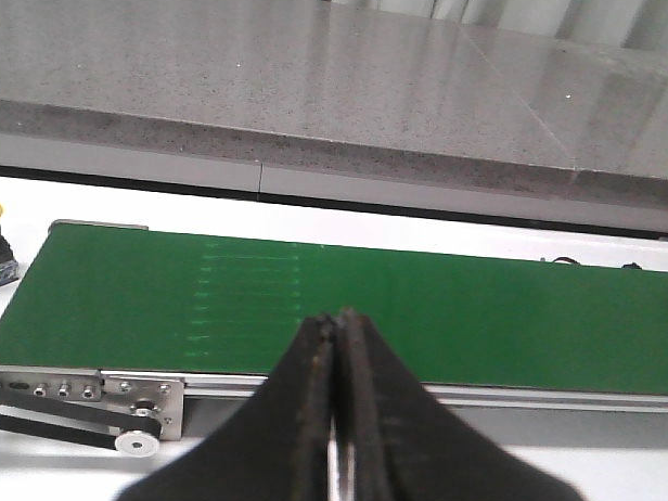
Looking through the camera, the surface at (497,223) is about 0.692 m away.
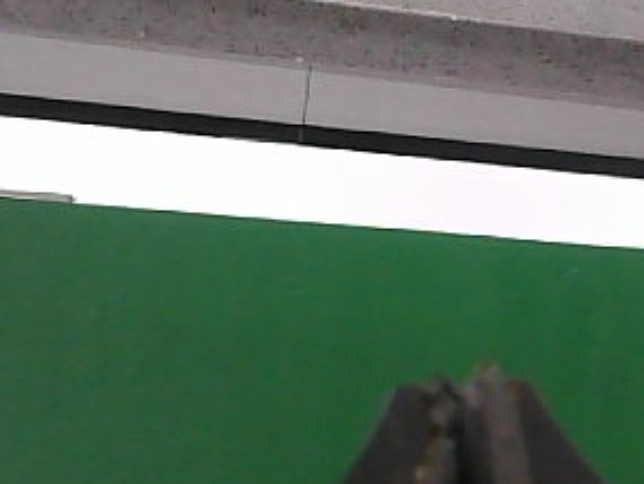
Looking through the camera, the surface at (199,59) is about 0.620 m away.
